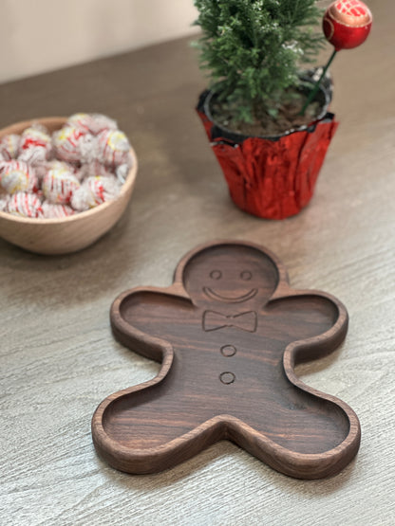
Question: camera to the wrapped candy at pixel (91, 122) distance pls
Answer: 83.1 centimeters

Question: please estimate depth for the wooden gingerbread man tray at pixel (227, 369)
Answer: 71.8 centimeters

Question: what depth is the red foil pot cover at pixel (272, 167) at
Answer: 80.1 centimeters

Question: Depth-wise, the point at (332, 245) or the point at (82, 23): which comes first?
Answer: The point at (332, 245)

Question: How far is the point at (301, 403) from where the picture was taken?
Answer: 69.5 centimeters

Question: Checking: how far is the point at (66, 361) from my camera right now?
Answer: 73.7 centimeters

